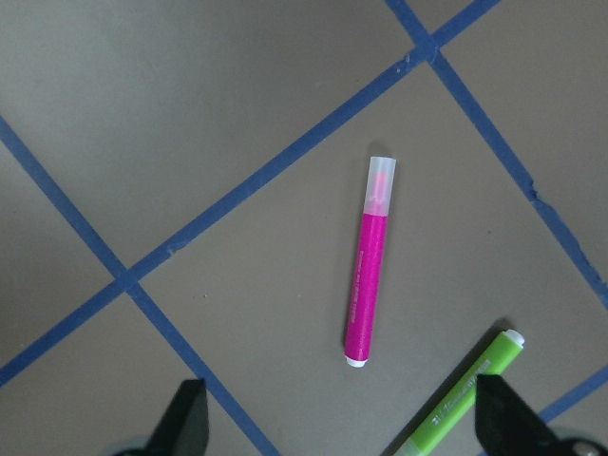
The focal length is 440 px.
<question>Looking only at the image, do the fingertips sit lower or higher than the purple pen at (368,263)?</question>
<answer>Lower</answer>
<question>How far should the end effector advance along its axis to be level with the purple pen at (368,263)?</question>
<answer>0.10m</answer>
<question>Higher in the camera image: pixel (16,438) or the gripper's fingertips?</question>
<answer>The gripper's fingertips</answer>
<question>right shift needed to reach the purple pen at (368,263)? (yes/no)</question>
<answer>Yes</answer>
